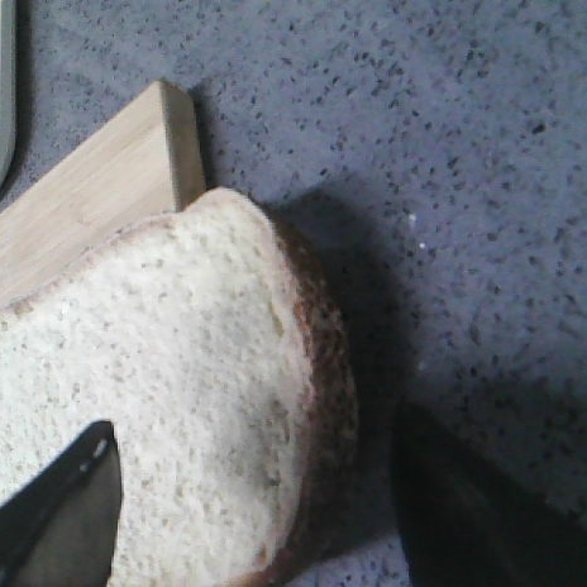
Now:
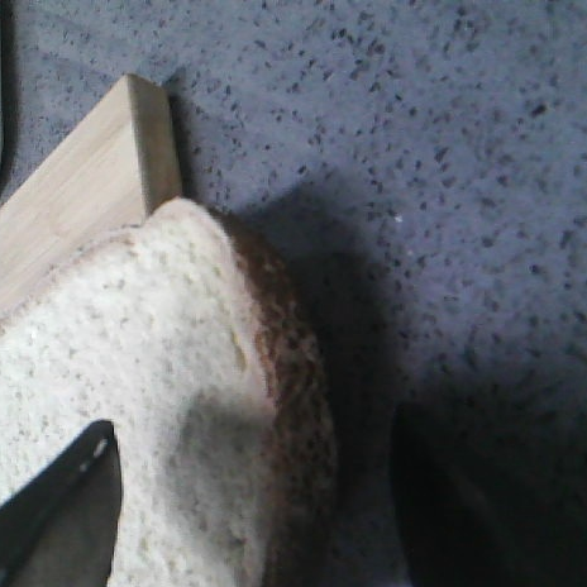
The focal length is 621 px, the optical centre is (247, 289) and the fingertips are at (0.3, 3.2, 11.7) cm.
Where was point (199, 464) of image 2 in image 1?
[236, 418]
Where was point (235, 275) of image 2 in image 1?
[276, 254]
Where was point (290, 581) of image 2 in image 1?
[320, 513]
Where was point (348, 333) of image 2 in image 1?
[363, 314]
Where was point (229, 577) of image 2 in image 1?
[264, 513]
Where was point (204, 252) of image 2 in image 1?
[245, 235]
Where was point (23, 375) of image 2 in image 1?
[53, 347]
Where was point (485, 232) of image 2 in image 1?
[489, 228]
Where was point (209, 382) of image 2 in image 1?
[247, 347]
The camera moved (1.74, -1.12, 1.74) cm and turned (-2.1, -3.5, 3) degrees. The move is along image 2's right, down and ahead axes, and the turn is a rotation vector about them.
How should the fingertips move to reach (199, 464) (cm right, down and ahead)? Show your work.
Match in image 1: (236, 418)
Lens distortion: small
With the camera's turn undone = (236, 418) rotated by (2.1, 3.5, -3) degrees = (280, 394)
Parallax in x = 280 − 199 = 81 px
Pixels from centre = 280 − 247 = 33 px
Depth = (focal length × move right − pixels from centre × move ahead) / parallax = (621 × 1.74 − 33 × 1.74) / 81 = (1080.54 − 57.42) / 81 = 1023.12 / 81 = 12.6 cm
Right of the camera = (x − centre x) × depth / focal length = (199 − 247) × 12.6 / 621 = -1.0 cm
Down from the camera = (y − centre y) × depth / focal length = (464 − 289) × 12.6 / 621 = 3.6 cm
From the fingertips = (right, down, depth) − fingertips = (-1.0, 3.6, 12.6) − (0.3, 3.2, 11.7) = (-1.3, 0.4, 0.9) cm
Would the fingertips close on that exact spot? maybe
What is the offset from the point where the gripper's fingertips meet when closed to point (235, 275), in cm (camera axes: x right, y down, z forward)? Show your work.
Match in image 1: (276, 254)
Lens distortion: small
With the camera's turn undone = (276, 254) rotated by (2.1, 3.5, -3) degrees = (312, 228)
Parallax in x = 312 − 235 = 77 px
Pixels from centre = 312 − 247 = 65 px
Depth = (focal length × move right − pixels from centre × move ahead) / parallax = (621 × 1.74 − 65 × 1.74) / 77 = (1080.54 − 113.1) / 77 = 967.44 / 77 = 12.6 cm
Right of the camera = (x − centre x) × depth / focal length = (235 − 247) × 12.6 / 621 = -0.2 cm
Down from the camera = (y − centre y) × depth / focal length = (275 − 289) × 12.6 / 621 = -0.3 cm
From the fingertips = (right, down, depth) − fingertips = (-0.2, -0.3, 12.6) − (0.3, 3.2, 11.7) = (-0.5, -3.5, 0.9) cm
Would the fingertips close on that exact spot? no
